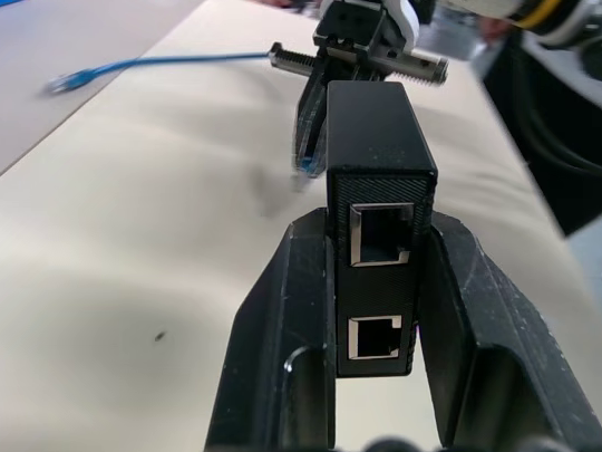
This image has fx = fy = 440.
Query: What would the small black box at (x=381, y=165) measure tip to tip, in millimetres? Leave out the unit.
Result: 67
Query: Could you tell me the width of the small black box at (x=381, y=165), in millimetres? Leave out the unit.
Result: 18
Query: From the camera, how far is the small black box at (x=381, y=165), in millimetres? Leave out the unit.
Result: 75
